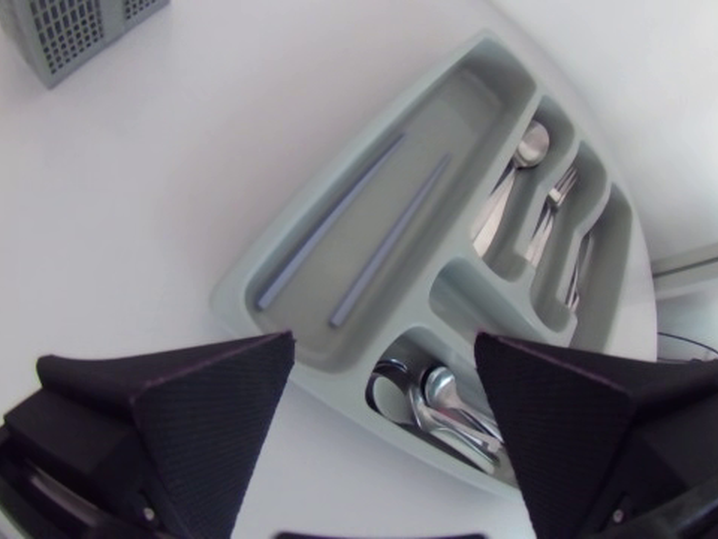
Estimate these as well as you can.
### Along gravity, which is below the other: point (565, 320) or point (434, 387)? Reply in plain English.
Point (434, 387) is lower.

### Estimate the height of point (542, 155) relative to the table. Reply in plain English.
Its height is 2.3 cm.

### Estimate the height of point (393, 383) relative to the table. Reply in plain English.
Its height is 1.7 cm.

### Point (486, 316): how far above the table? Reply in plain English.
Its height is 2.1 cm.

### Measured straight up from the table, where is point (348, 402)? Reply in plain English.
It's 3.2 cm up.

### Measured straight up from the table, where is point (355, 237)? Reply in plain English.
Its height is 0.0 cm.

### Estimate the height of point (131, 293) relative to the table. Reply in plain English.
It's 0.0 cm up.

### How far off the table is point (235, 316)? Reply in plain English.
It's 3.2 cm up.

